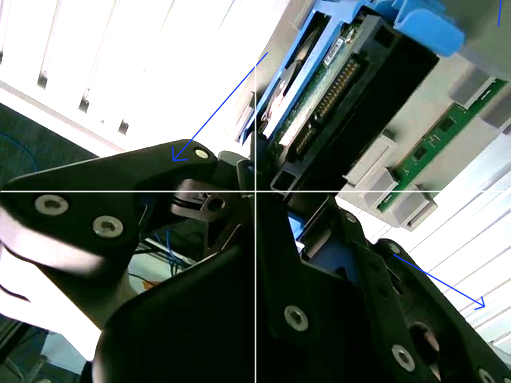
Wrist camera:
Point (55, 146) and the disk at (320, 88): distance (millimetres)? Best guess: 1367 millimetres.
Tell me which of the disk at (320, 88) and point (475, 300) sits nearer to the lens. The disk at (320, 88) is closer to the camera.
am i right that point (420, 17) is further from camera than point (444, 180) No
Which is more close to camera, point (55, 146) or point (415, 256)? Point (415, 256) is closer to the camera.
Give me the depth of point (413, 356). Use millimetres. The camera is 70 millimetres from point (413, 356).
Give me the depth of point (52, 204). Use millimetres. Looks like 69 millimetres.
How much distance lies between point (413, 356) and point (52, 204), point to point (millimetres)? I'd say 87 millimetres.
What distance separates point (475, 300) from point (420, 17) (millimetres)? I get 394 millimetres.
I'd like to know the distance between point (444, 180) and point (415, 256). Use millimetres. Just about 97 millimetres.
